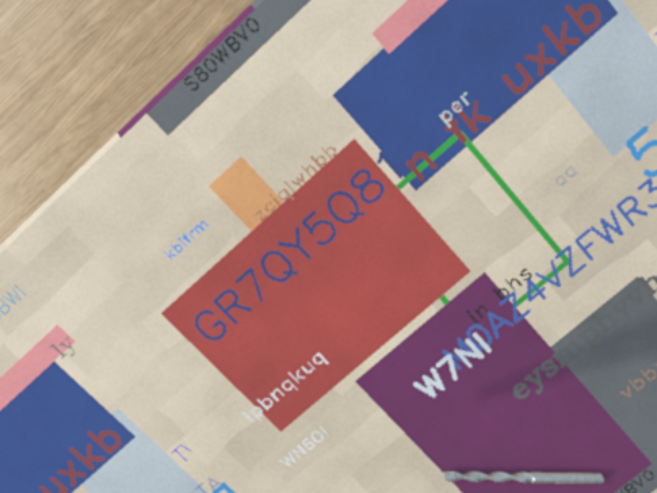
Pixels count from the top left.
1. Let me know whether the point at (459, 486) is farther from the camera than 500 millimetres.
No.
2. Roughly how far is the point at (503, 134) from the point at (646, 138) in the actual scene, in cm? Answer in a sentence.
From the point at (503, 134) to the point at (646, 138) it is 4.4 centimetres.
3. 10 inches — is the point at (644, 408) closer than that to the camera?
Yes.
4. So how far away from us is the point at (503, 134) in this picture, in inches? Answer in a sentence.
Along the camera's viewing axis, the point at (503, 134) is 7.2 inches out.
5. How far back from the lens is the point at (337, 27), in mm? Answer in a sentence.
Looking through the camera, the point at (337, 27) is about 171 millimetres away.
